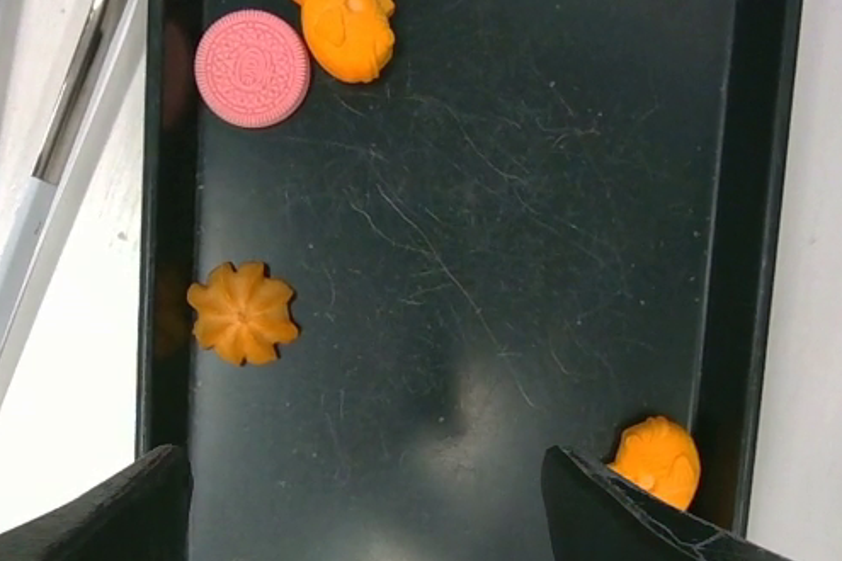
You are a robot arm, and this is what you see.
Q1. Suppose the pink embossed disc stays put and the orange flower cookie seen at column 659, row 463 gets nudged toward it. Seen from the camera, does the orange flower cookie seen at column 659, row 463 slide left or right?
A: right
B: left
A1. B

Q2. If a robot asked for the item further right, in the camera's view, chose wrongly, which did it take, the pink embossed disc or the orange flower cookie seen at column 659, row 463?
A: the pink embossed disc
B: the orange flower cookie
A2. A

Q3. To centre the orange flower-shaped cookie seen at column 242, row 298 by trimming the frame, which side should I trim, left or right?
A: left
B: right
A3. B

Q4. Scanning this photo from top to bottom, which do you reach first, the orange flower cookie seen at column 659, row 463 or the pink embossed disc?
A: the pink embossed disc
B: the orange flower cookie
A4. A

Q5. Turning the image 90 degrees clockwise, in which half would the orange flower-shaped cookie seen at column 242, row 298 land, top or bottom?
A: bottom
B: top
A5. B

